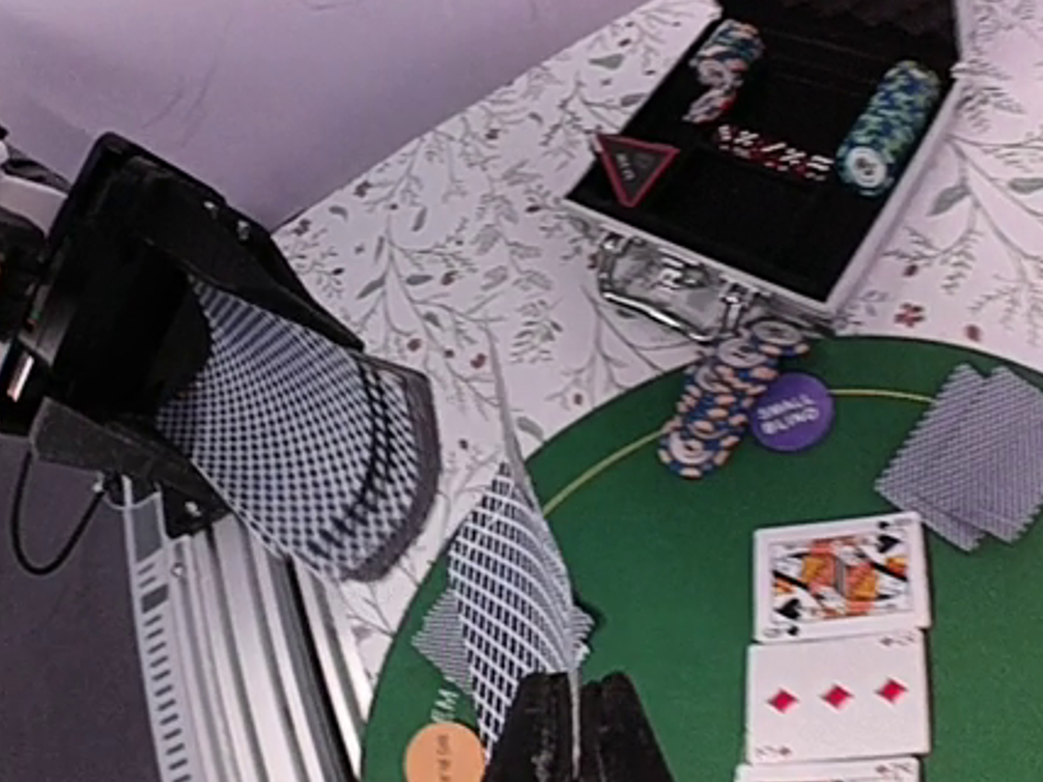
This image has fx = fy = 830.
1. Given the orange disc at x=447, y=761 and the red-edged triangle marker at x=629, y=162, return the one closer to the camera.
It's the orange disc.
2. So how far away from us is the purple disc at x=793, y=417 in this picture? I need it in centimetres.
Roughly 43.5 cm.
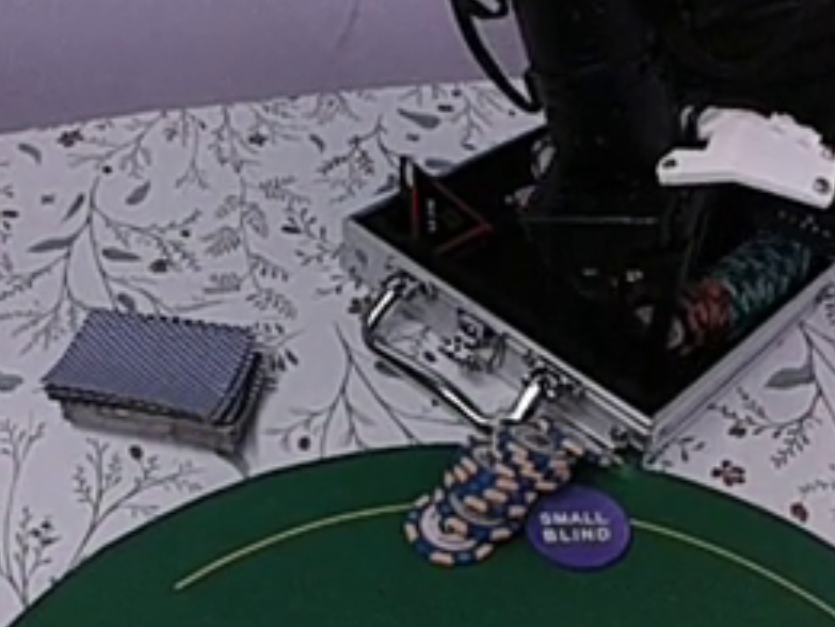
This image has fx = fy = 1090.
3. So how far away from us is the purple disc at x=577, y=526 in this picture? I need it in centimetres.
Roughly 47.7 cm.
